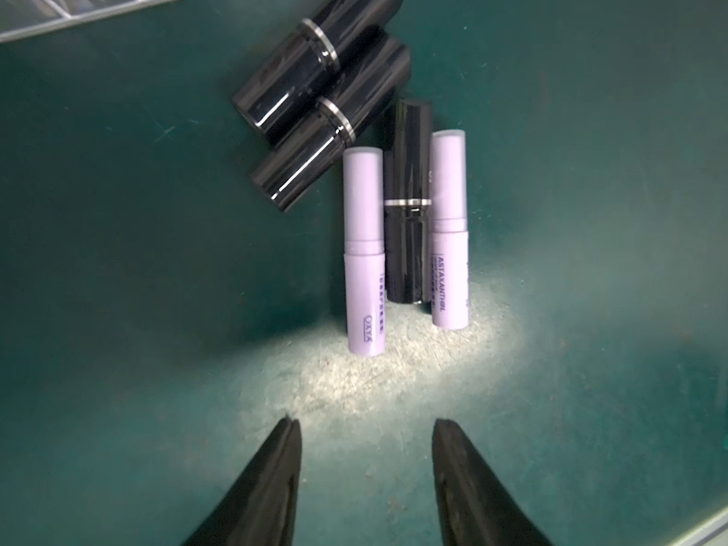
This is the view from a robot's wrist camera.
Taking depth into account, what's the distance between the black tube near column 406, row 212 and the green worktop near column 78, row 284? ~13.0 cm
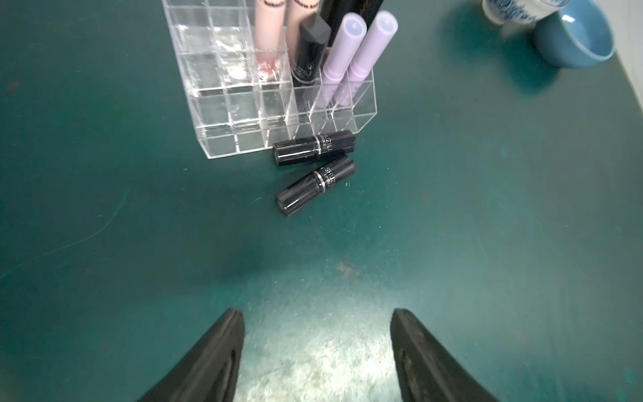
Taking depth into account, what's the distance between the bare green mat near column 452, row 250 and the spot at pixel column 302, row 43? ~22.5 cm
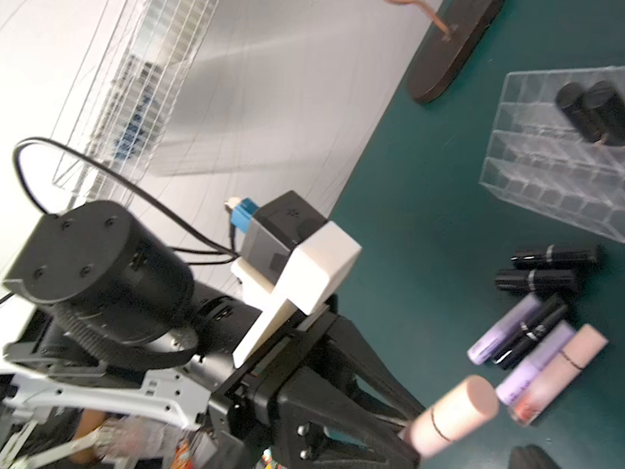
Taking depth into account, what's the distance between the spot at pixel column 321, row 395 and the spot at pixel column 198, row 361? ~9.6 cm
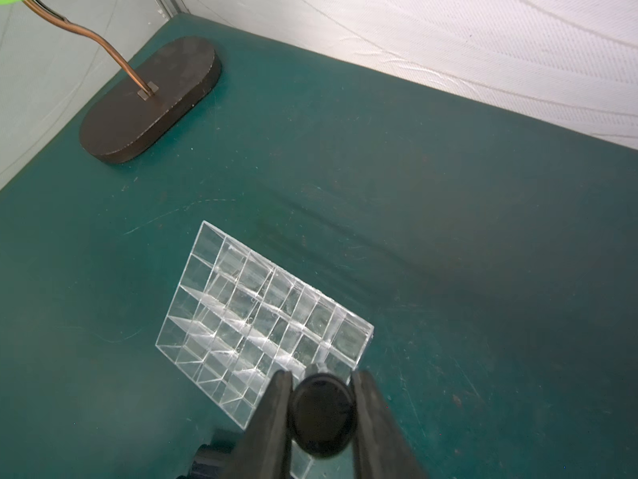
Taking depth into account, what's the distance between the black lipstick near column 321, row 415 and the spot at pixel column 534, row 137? ~32.1 cm
